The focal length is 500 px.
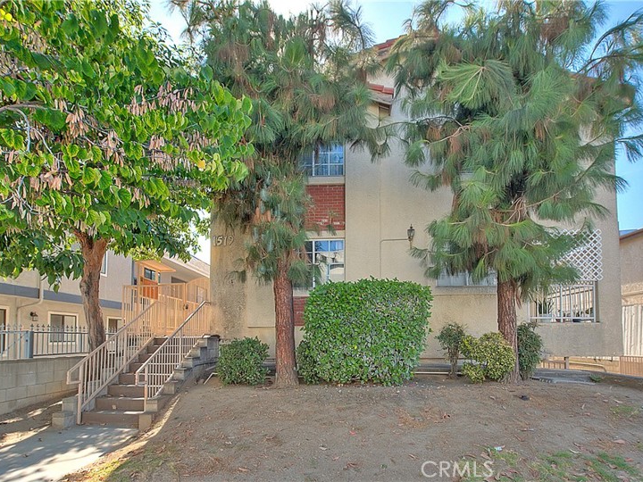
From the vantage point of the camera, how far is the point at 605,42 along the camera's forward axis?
27.3 feet

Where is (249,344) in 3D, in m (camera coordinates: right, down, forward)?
(-1.34, 1.96, 9.42)

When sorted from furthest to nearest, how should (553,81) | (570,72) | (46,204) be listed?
(570,72) > (553,81) > (46,204)

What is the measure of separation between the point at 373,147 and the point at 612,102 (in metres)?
4.06

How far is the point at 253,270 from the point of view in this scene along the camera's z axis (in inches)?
360

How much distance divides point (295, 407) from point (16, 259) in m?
4.80

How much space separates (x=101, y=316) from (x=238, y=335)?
3.18 meters

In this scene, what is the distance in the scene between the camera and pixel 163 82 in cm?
568

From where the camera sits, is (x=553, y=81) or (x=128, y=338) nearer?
(x=553, y=81)

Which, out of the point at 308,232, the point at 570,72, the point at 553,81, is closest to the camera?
the point at 553,81

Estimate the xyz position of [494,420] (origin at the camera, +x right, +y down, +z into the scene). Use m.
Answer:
(2.34, 2.43, 6.59)

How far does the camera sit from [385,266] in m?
11.3

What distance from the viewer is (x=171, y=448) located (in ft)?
21.0

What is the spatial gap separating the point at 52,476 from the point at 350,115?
6.65 metres

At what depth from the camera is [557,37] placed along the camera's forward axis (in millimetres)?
8160

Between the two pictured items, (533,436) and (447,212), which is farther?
(447,212)

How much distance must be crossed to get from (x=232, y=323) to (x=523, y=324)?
643 centimetres

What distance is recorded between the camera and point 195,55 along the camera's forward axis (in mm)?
9007

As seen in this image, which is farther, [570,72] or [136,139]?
[570,72]

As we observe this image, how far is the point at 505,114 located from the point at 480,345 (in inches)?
157

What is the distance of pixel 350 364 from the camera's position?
8.53 meters

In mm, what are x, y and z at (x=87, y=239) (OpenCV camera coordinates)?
(-4973, -28, 10896)

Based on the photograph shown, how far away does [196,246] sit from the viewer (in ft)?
51.2
